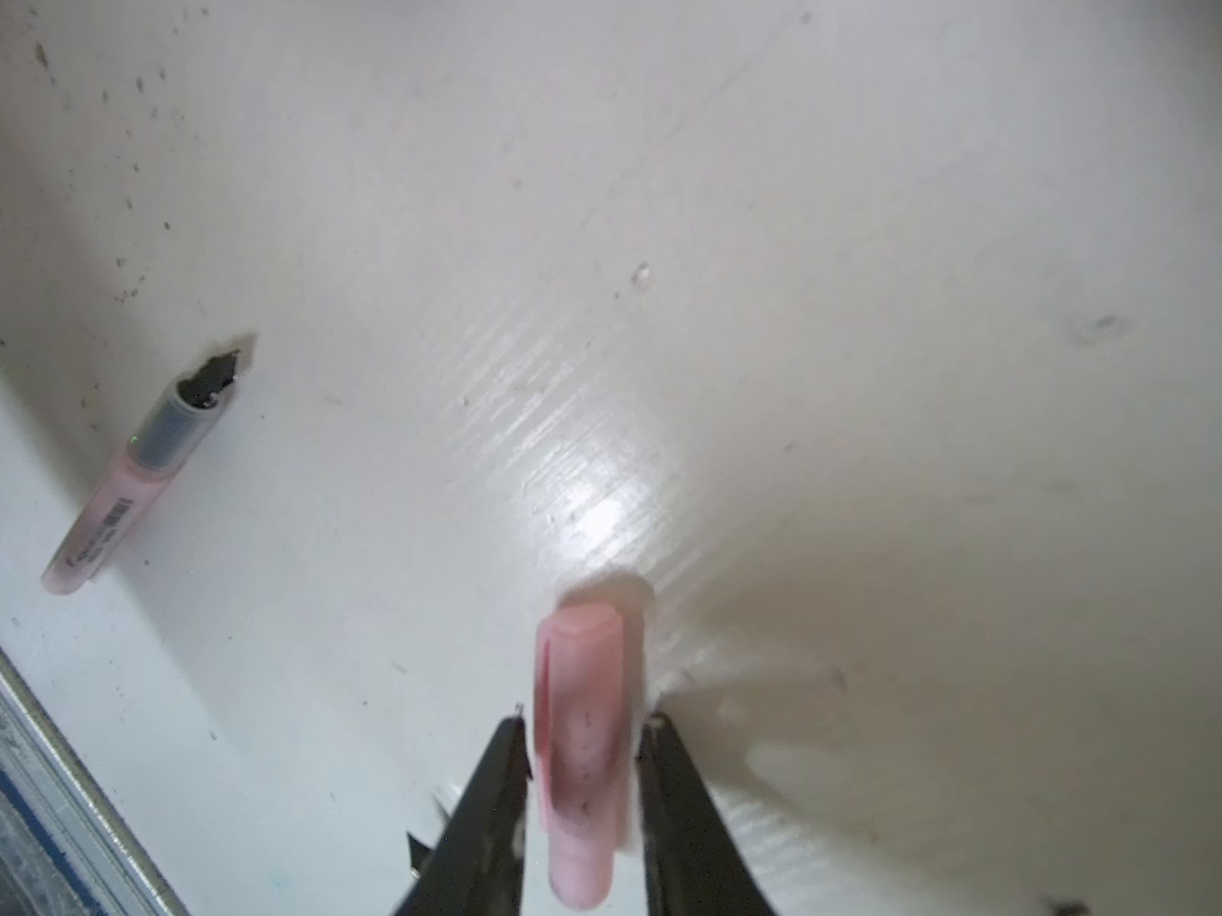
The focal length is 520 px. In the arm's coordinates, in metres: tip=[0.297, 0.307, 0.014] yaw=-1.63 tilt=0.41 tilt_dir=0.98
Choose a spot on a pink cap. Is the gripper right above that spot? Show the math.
Pink cap: pixel (583, 636)
Where the gripper would land: (577, 747)
Offset right in the image: about 0.002 m
Offset up in the image: about 0.022 m
Image right, in the arm's axes = (cos(yaw), sin(yaw)) = (cos(-1.63), sin(-1.63)) = (-0.059, -0.998)
Image up, in the arm's axes = (-sin(yaw), cos(yaw)) = (0.998, -0.059)
Move = offset right * image right + offset up * image up = 0.002 * (-0.059, -0.998) + 0.022 * (0.998, -0.059) = (0.022, -0.003) m
Goal = tip + move = (0.297, 0.307) + (0.022, -0.003) = (0.319, 0.304) m
Length of the move = sqrt(0.022^2 + (-0.003)^2) = 0.022 m
Lined up (within 0.02 m)? 0.022 >= 0.02, so no
